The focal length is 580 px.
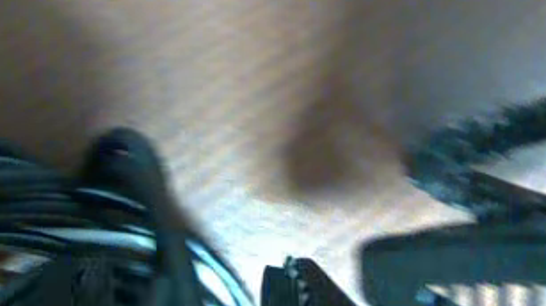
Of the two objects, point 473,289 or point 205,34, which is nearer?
point 473,289

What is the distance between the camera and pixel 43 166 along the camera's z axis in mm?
131

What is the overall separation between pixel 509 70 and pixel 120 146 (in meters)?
0.129

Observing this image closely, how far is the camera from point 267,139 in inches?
6.23

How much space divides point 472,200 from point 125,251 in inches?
3.84

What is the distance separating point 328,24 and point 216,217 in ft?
0.206

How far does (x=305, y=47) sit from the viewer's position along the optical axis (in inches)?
6.38

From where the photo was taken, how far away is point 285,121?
16.0 centimetres

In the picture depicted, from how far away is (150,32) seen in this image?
0.464ft

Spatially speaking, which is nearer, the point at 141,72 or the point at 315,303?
the point at 315,303

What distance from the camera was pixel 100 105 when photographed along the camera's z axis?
137 millimetres

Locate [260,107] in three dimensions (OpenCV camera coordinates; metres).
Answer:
(-0.004, -0.012, 0.157)

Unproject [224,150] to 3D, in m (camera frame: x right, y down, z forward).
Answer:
(-0.013, -0.001, 0.152)

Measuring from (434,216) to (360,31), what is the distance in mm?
60

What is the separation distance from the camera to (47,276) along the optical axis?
0.083 meters

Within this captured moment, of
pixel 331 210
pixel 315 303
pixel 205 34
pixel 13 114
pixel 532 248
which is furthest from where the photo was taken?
pixel 331 210

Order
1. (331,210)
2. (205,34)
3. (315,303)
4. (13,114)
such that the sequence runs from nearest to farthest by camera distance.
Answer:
(315,303)
(13,114)
(205,34)
(331,210)

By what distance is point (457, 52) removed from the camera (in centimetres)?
18.7

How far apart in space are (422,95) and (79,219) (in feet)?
0.357

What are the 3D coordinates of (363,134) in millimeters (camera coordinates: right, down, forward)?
(25, -6, 172)

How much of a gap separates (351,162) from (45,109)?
3.39 inches

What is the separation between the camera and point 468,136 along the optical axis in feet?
0.547
